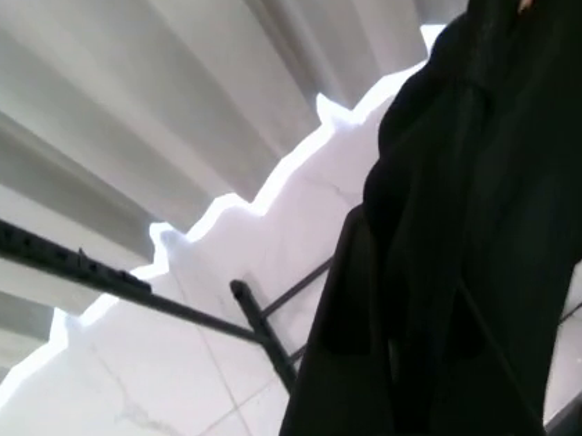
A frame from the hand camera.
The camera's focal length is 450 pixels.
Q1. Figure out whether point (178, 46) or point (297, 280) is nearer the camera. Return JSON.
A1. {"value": "point (178, 46)"}

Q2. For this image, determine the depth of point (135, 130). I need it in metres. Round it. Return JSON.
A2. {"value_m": 1.05}

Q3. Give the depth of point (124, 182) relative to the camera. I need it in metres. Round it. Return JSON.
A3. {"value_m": 1.12}

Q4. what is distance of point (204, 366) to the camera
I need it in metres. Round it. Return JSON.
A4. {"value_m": 1.14}

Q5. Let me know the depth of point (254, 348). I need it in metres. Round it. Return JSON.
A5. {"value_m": 1.10}

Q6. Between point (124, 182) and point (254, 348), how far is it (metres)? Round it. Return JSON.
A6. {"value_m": 0.51}

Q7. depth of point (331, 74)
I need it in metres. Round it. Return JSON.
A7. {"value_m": 1.16}

